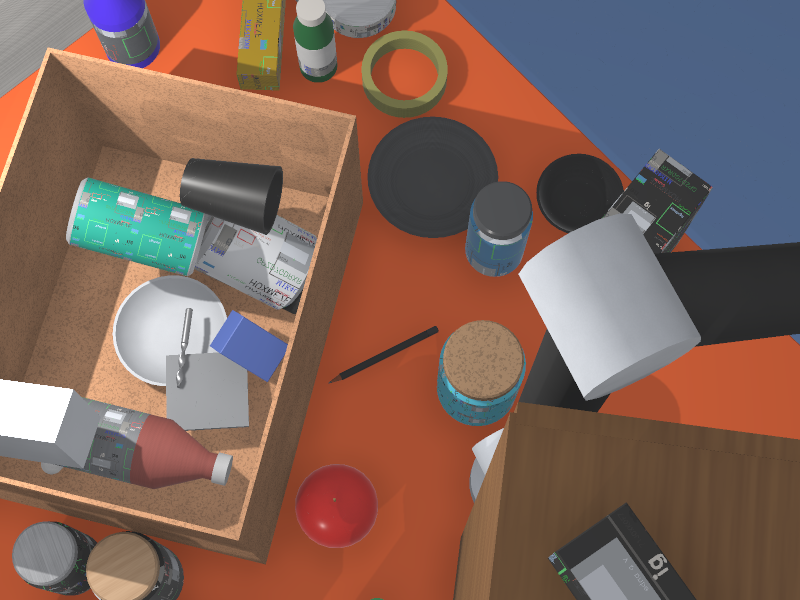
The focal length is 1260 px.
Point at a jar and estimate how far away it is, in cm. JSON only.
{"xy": [259, 260], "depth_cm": 125.1}
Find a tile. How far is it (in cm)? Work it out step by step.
Pixel: (207, 392)
Edges: (166, 392), (247, 390)
Apparent size = √((247 - 166)² + (392 - 390)²) = 81 px
Actual size ≈ 8.1 cm
Distance = focal length × actual size / apparent size = 1260 × 8.1 / 81 = 126.0 cm
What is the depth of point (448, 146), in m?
1.393
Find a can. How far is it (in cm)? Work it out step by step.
Pixel: (136, 227)
Edges: (72, 209), (200, 244)
Apparent size = √((200 - 72)² + (244 - 209)²) = 133 px
Actual size ≈ 12.0 cm
Distance = focal length × actual size / apparent size = 1260 × 12.0 / 133 = 113.7 cm
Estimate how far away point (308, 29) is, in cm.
132.1
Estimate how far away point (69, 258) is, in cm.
136.0
